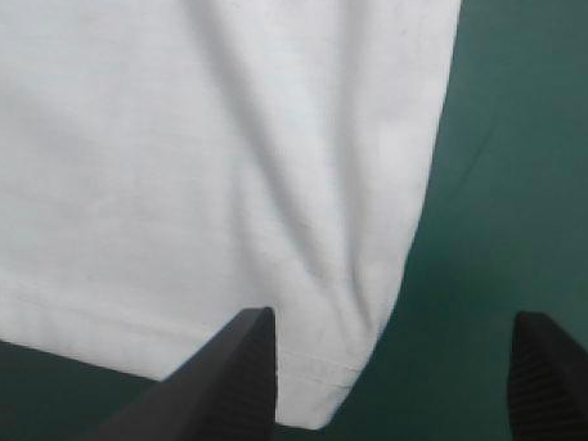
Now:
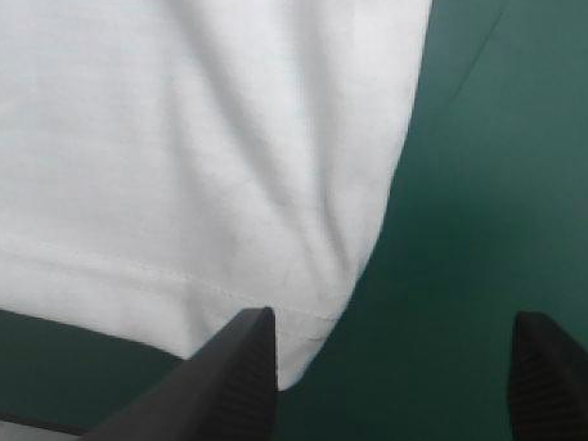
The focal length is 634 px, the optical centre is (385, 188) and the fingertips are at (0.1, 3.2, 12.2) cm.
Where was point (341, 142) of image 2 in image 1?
[367, 226]
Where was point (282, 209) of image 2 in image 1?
[319, 280]
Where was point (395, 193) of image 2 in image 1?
[410, 267]
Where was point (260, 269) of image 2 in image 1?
[300, 328]
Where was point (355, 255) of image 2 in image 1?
[377, 317]
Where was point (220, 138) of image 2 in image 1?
[273, 224]
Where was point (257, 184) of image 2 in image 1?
[300, 260]
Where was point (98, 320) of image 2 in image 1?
[164, 372]
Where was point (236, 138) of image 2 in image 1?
[284, 224]
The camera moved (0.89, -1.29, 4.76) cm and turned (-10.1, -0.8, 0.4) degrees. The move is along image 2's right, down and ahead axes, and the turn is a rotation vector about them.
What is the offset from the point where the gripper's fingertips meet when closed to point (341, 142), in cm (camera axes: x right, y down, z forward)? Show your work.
Same point in image 1: (367, 226)
Lens distortion: small
Corrected for the turn = (367, 226) rotated by (10.1, 0.8, -0.4) degrees = (376, 114)
Parallax in x = 376 - 341 = 35 px
Pixels from centre = 376 - 385 = -9 px
Depth = (focal length × move right - pixels from centre × move ahead) / parallax = (634 × 0.89 - (-9) × 4.76) / 35 = (564.26 - (-42.84)) / 35 = 607.1 / 35 = 17.3 cm
Right of the camera = (x - centre x) × depth / focal length = (341 - 385) × 17.3 / 634 = -1.2 cm
Down from the camera = (y - centre y) × depth / focal length = (142 - 188) × 17.3 / 634 = -1.3 cm
Offset = (right, down, depth) - fingertips = (-1.2, -1.3, 17.3) - (0.1, 3.2, 12.2) = (-1.3, -4.5, 5.1) cm
Between the fingers? no
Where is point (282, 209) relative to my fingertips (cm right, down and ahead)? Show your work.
Same point in image 1: (319, 280)
Lens distortion: small
Corrected for the turn = (319, 280) rotated by (10.1, 0.8, -0.4) degrees = (329, 168)
Parallax in x = 329 - 282 = 47 px
Pixels from centre = 329 - 385 = -56 px
Depth = (focal length × move right - pixels from centre × move ahead) / parallax = (634 × 0.89 - (-56) × 4.76) / 47 = (564.26 - (-266.56)) / 47 = 830.82 / 47 = 17.7 cm
Right of the camera = (x - centre x) × depth / focal length = (282 - 385) × 17.7 / 634 = -2.9 cm
Down from the camera = (y - centre y) × depth / focal length = (209 - 188) × 17.7 / 634 = 0.6 cm
Offset = (right, down, depth) - fingertips = (-2.9, 0.6, 17.7) - (0.1, 3.2, 12.2) = (-3.0, -2.6, 5.5) cm
Between the fingers? no
